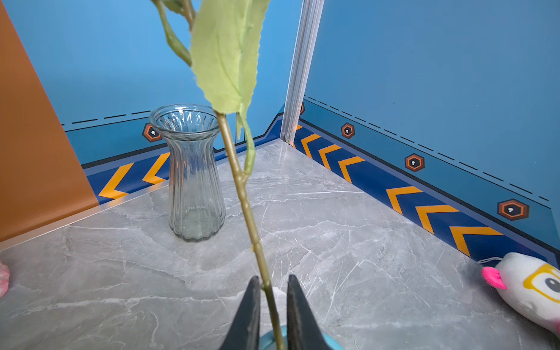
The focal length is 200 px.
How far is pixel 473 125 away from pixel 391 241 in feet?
0.947

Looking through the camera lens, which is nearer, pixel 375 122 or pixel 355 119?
pixel 375 122

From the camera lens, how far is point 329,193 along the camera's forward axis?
55.0cm

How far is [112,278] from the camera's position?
30.2cm

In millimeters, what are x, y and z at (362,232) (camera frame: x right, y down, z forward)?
(188, 123, 463)

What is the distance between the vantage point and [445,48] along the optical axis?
42.8 cm

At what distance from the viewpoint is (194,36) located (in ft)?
0.207

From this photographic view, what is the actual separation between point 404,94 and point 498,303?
437 millimetres

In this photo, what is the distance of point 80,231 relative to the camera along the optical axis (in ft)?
1.144

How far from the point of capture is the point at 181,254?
35.0 cm

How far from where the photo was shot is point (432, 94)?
18.36 inches

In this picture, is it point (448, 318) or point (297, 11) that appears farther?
point (297, 11)

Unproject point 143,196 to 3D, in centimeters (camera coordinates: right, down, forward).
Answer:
(-30.2, 4.5, 43.3)

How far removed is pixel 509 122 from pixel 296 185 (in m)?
0.447

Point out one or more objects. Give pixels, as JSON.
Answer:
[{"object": "blue vase", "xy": [265, 344]}, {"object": "stem", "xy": [242, 188]}]

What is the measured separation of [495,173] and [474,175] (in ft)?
0.106

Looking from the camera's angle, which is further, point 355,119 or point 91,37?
point 355,119

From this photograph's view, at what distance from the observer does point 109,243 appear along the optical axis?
342mm
